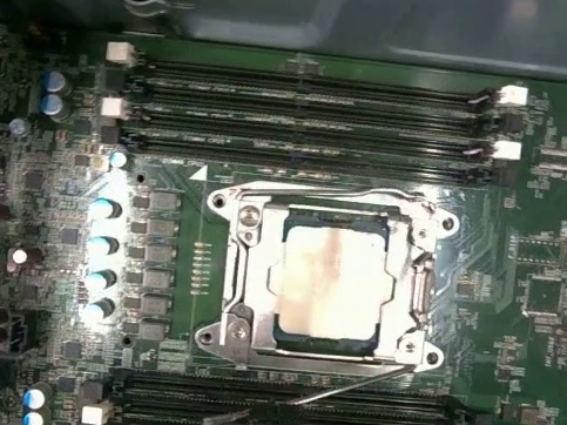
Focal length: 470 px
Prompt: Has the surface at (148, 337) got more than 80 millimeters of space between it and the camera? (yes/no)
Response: Yes

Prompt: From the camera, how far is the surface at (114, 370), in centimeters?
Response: 18.2

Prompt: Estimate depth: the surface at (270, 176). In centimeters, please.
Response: 19.1

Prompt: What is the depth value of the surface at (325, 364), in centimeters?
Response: 19.0

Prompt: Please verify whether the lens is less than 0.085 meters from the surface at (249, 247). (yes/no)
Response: No

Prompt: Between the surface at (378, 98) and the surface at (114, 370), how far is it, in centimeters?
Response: 15.5

